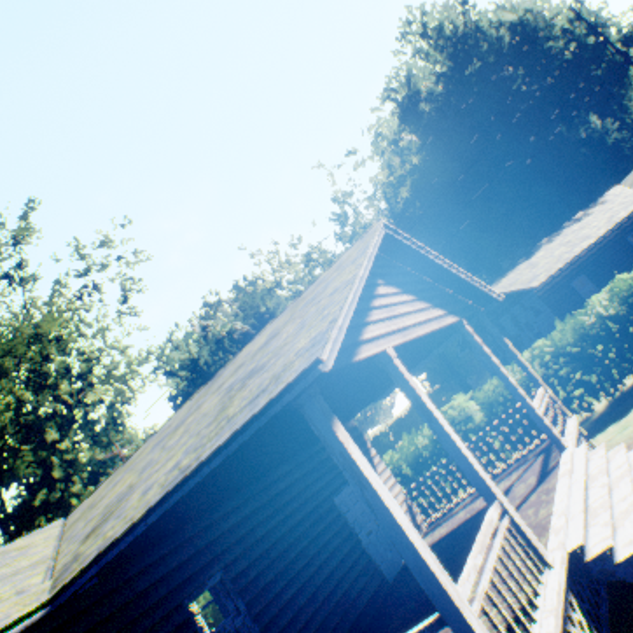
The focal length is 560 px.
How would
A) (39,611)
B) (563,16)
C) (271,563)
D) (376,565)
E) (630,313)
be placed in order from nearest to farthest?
(39,611), (271,563), (376,565), (630,313), (563,16)

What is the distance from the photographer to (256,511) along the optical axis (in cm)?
1185

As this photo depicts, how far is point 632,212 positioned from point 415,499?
67.2 ft

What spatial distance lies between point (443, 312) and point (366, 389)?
2.30 meters

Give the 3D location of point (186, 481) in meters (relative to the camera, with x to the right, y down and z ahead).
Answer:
(-1.25, 1.58, 5.93)

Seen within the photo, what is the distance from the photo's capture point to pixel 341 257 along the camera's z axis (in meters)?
10.8

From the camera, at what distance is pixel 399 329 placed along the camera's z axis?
358 inches

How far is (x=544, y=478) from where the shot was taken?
11.4m

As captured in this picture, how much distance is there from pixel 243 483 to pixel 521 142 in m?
43.7

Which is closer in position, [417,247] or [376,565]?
[417,247]

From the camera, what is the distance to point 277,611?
422 inches

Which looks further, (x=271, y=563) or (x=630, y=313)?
(x=630, y=313)

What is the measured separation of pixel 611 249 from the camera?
29.7 m

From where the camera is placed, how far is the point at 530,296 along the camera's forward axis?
28.8m

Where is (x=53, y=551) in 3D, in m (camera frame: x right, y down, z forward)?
(-4.23, 3.74, 10.19)

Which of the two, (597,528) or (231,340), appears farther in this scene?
(231,340)

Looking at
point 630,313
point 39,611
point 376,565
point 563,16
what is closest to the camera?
point 39,611

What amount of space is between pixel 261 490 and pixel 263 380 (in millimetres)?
6396

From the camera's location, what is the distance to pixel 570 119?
144 feet

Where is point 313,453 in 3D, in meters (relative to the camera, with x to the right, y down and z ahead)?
(0.01, 3.28, 14.46)

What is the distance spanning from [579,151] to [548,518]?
128ft

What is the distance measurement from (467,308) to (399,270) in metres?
3.13

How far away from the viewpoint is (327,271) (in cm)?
1084
